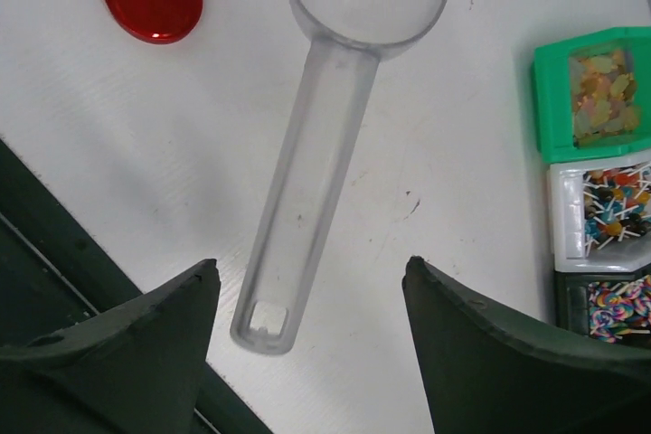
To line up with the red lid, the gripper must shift left.
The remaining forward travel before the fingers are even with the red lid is 0.200 m.
